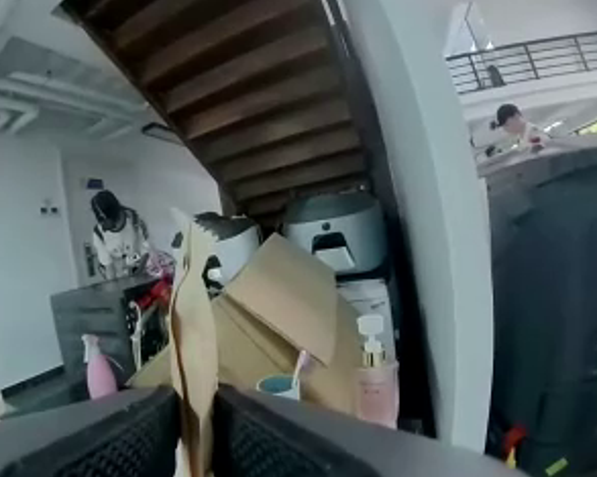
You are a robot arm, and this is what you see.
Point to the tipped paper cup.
The camera can't see the tipped paper cup from here.
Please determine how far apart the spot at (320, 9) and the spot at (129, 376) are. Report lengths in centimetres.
200 cm.
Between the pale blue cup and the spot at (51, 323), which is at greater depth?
The spot at (51, 323).
